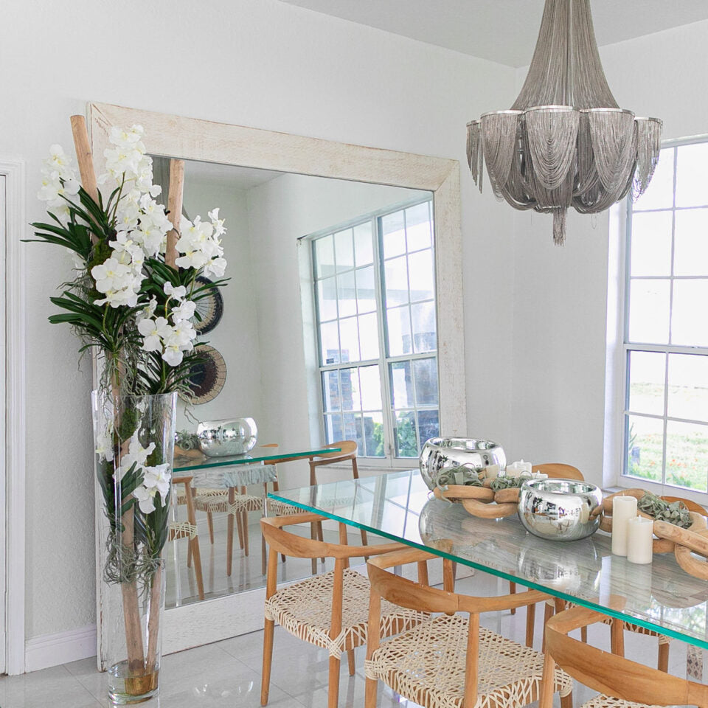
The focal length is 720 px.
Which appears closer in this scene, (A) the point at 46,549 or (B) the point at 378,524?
(B) the point at 378,524

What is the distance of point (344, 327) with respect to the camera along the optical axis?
3.92 m

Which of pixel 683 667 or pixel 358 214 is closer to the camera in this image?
pixel 683 667

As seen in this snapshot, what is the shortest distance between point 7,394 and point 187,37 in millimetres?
1816

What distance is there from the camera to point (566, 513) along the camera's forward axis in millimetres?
2174

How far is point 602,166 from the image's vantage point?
2.24m

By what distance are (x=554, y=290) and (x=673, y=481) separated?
132 cm

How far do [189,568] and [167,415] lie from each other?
94 centimetres

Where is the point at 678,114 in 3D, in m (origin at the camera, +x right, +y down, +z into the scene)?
(1.76, -1.30, 3.93)

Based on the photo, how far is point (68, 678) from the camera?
3055mm

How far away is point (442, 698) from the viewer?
78.9 inches

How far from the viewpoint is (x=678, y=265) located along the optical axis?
4059 mm

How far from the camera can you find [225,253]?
3512 mm

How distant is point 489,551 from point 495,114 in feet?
4.43

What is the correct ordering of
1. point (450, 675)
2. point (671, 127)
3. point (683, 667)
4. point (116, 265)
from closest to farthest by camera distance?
point (450, 675)
point (116, 265)
point (683, 667)
point (671, 127)

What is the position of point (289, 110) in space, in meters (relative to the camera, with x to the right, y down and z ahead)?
(-0.33, -1.25, 3.72)

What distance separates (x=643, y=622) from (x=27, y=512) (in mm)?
2489

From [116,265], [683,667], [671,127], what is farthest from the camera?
[671,127]

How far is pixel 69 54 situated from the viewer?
10.2ft

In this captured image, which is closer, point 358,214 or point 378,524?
point 378,524

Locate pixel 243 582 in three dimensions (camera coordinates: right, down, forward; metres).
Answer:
(-0.54, 1.13, 3.57)

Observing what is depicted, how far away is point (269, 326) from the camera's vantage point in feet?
12.0

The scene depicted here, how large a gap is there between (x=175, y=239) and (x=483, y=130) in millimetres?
1308
